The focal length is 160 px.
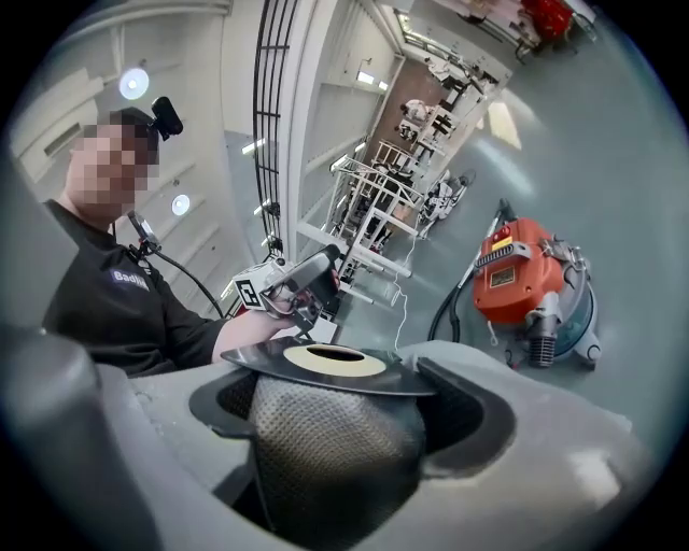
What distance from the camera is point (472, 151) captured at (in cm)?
134.8

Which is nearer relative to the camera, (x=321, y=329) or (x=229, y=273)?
(x=321, y=329)

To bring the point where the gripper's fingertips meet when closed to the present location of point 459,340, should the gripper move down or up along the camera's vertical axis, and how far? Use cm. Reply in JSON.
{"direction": "down", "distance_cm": 26.4}

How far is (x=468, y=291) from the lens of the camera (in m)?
0.833

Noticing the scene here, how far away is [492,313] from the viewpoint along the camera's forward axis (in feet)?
0.954

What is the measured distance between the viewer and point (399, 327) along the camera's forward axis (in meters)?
1.434

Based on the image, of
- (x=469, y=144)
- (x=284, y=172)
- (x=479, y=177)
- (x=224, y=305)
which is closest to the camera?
(x=479, y=177)

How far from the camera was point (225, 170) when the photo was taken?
3442mm

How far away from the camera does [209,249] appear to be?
5.471 metres

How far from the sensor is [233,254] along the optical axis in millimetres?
6962

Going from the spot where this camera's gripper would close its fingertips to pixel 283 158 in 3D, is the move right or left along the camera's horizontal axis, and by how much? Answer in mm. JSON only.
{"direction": "left", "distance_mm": 1225}

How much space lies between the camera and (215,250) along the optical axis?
19.156 ft

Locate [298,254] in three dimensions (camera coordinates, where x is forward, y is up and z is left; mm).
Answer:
(6042, 872, 1845)

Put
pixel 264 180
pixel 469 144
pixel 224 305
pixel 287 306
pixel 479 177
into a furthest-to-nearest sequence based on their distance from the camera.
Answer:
pixel 224 305 > pixel 264 180 > pixel 469 144 > pixel 479 177 > pixel 287 306

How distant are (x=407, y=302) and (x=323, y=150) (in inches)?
171.17

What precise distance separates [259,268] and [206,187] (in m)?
6.474

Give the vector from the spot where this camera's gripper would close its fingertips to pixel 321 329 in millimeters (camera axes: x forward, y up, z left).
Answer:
(4167, -1369, 692)

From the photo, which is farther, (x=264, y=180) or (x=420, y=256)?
(x=264, y=180)

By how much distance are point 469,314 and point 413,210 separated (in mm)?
2701

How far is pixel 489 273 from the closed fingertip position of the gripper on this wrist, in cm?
41.1

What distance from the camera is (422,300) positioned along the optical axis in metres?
1.307

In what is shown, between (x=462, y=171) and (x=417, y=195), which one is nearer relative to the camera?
(x=462, y=171)

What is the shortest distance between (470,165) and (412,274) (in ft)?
4.592

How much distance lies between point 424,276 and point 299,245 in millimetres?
4982

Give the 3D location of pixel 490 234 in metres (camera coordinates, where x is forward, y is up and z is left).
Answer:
(0.758, 0.254, -0.835)

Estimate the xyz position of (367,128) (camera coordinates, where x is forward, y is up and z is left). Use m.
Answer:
(5.404, 6.227, -0.852)

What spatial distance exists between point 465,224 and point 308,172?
3517mm
